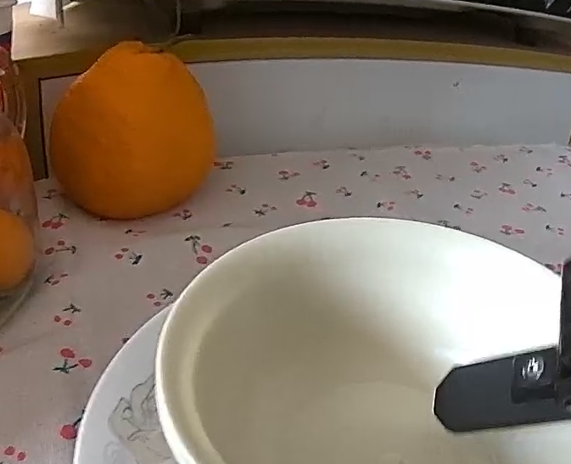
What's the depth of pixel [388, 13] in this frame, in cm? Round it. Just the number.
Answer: 49
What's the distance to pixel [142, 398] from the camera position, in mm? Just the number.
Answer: 179
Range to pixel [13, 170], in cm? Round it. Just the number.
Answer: 27
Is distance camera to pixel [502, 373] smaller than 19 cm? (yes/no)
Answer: yes
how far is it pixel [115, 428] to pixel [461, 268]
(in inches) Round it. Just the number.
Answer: 4
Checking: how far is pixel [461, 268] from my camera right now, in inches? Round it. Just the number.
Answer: 7
